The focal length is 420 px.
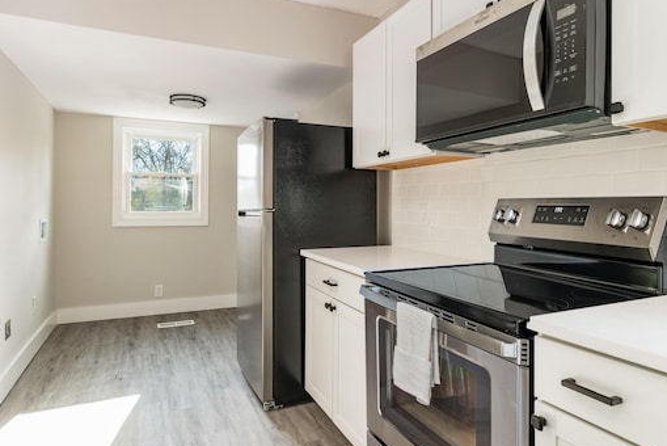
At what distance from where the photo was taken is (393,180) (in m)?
2.72

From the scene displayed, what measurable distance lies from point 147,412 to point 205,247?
2566 millimetres

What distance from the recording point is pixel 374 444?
1.70 metres

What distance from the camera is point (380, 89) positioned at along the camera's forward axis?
2258mm

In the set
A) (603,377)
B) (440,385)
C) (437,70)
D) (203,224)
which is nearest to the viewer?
(603,377)

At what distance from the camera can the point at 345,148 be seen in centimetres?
265

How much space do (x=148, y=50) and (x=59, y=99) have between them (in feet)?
5.89

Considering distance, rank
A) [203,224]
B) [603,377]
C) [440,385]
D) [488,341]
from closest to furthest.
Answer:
[603,377] < [488,341] < [440,385] < [203,224]

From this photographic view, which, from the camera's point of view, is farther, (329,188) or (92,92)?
(92,92)

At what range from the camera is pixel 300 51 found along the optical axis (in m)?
2.65

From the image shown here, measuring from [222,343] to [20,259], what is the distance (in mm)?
1643

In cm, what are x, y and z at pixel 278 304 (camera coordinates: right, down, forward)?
(-32, 48, 251)

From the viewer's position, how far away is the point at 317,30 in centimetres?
269

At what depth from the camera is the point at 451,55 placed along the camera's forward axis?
1.62 m

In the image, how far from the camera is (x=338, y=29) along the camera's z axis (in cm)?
275

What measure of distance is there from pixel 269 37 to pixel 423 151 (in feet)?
4.29

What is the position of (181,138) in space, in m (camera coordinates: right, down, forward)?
(-1.72, -0.96, 4.76)

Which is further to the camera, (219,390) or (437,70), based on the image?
(219,390)

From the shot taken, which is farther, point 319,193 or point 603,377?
point 319,193

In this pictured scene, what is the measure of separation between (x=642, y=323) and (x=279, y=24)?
2421 millimetres

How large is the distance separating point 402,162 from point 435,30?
67 cm

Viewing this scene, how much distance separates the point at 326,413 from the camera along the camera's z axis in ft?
7.51

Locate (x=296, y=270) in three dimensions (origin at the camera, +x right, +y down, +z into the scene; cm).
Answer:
(-22, 28, 255)
